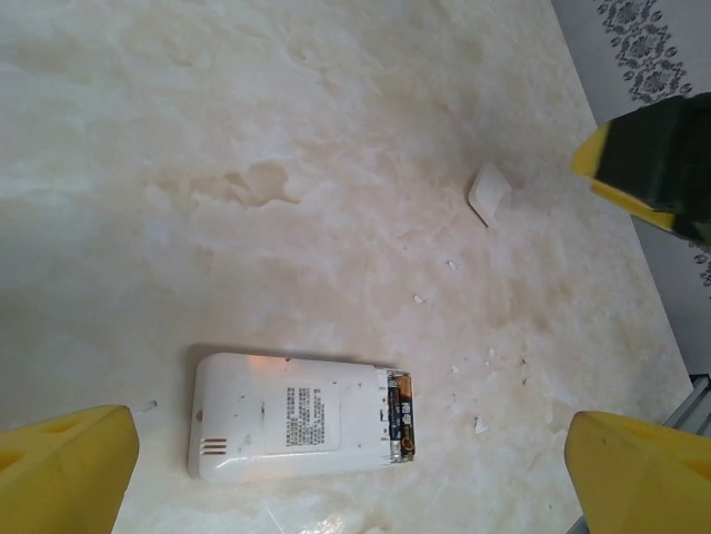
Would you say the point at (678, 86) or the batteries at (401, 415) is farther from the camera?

The point at (678, 86) is further away.

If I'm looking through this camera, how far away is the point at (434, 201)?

Depth: 34.1 centimetres.

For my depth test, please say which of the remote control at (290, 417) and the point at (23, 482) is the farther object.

The remote control at (290, 417) is the more distant one.

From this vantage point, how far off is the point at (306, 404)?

The point at (306, 404) sits about 20.4 centimetres away.

